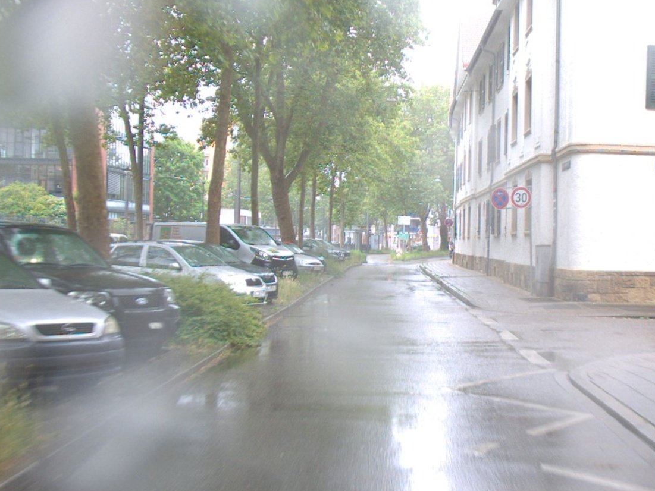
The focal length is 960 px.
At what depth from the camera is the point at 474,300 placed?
27.2 m

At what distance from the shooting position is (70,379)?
8.51m

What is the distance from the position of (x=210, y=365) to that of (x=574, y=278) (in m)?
13.9

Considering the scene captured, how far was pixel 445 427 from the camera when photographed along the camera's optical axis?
7.98 m

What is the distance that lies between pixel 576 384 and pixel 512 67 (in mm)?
23767

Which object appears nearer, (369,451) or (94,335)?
(369,451)

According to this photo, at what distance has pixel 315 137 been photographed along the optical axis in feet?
146

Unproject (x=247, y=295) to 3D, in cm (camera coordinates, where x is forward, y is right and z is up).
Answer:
(1726, -141, -84)

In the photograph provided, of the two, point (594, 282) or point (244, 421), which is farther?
point (594, 282)

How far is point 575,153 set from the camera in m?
23.8

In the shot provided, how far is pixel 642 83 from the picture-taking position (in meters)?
23.6

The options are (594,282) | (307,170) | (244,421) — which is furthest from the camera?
(307,170)

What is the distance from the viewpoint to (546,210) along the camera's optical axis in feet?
87.8

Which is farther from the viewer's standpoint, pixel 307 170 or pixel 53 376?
pixel 307 170

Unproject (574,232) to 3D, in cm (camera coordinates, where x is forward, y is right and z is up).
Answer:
(2383, 624, 31)

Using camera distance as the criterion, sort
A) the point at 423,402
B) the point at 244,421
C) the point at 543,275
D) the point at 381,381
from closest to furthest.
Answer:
the point at 244,421 → the point at 423,402 → the point at 381,381 → the point at 543,275

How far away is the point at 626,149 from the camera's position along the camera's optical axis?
23.6 m

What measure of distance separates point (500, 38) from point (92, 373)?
110 ft

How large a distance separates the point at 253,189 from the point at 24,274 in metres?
27.5

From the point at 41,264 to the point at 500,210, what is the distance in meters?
20.2

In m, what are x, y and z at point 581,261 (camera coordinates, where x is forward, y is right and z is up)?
(23.69, 6.37, -0.40)

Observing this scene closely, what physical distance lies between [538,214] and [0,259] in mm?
20883

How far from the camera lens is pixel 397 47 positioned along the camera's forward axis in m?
38.8
